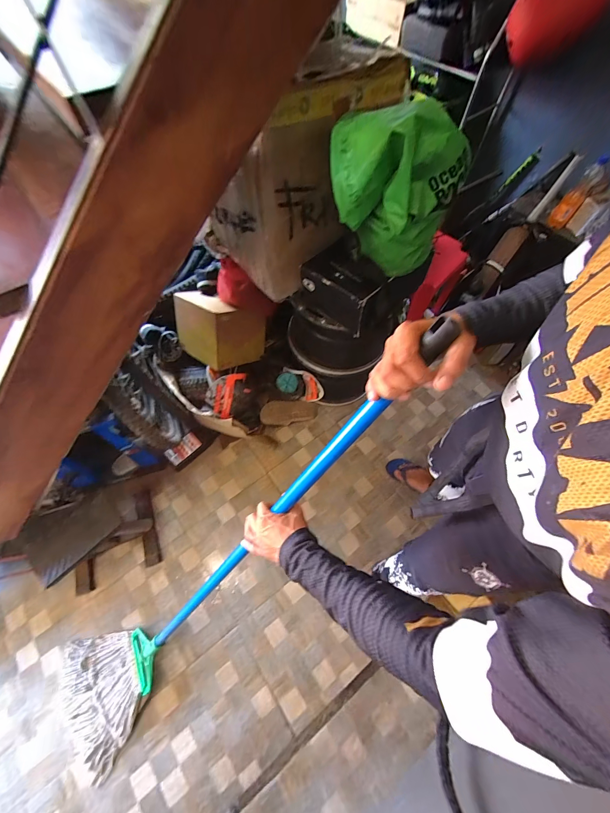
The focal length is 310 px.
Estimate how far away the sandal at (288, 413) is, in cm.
146.7
